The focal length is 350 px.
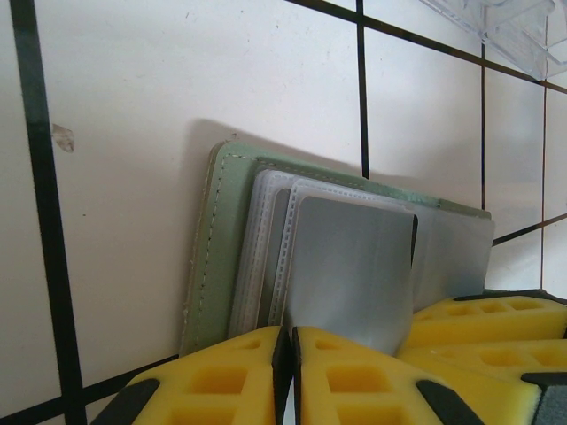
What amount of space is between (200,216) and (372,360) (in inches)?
2.03

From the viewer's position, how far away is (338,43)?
118 mm

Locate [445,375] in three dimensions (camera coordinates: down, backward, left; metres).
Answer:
(0.047, -0.100, -0.047)

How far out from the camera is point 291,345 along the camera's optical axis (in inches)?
3.50

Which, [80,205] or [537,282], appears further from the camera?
[537,282]

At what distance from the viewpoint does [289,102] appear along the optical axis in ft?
0.351

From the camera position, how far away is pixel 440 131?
0.530ft

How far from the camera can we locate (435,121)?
15.8cm

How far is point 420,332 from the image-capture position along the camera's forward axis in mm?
128

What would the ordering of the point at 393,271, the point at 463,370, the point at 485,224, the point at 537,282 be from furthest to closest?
the point at 537,282, the point at 485,224, the point at 393,271, the point at 463,370

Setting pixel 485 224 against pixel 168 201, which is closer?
pixel 168 201

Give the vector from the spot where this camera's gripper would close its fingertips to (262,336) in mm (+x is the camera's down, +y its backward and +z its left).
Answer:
(-6, 12, 6)

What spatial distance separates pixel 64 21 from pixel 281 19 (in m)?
0.058

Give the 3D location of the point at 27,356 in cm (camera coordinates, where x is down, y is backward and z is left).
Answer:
(2.9, -7.0, 5.1)

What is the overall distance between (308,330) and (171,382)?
0.114ft

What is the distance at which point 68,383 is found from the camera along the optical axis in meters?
0.074

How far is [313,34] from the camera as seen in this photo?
0.111 metres

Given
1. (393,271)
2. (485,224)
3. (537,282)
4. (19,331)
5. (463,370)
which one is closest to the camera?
(19,331)

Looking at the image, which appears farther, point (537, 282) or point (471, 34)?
point (537, 282)

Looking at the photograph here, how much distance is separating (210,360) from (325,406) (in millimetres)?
27

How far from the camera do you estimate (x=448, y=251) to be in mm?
147

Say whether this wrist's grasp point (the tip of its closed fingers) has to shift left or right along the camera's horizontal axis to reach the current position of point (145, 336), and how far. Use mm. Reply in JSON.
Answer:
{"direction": "left", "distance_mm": 34}

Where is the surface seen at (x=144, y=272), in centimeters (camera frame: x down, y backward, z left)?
(1.4, -8.3, 3.3)

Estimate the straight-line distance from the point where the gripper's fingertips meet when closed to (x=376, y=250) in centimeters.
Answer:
4.0

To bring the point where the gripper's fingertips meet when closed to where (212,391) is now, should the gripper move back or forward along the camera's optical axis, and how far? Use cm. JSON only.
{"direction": "back", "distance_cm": 2.3}

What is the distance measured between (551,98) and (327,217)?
258 mm

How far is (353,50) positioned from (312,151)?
0.042 m
